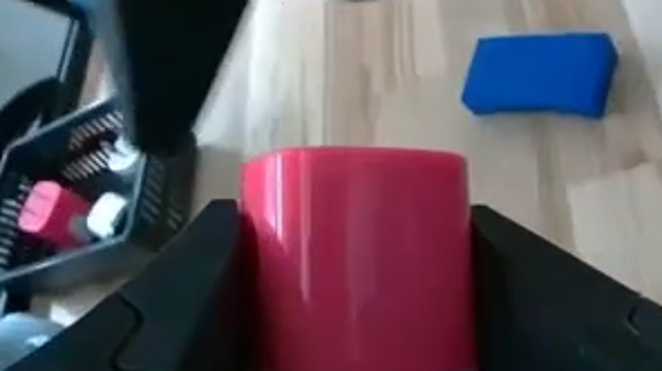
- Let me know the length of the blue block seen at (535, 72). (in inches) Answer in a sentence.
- The overall length of the blue block seen at (535, 72) works out to 2.4 in.
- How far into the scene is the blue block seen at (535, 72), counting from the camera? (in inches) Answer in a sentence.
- In camera coordinates, the blue block seen at (535, 72) has a depth of 12.5 in.
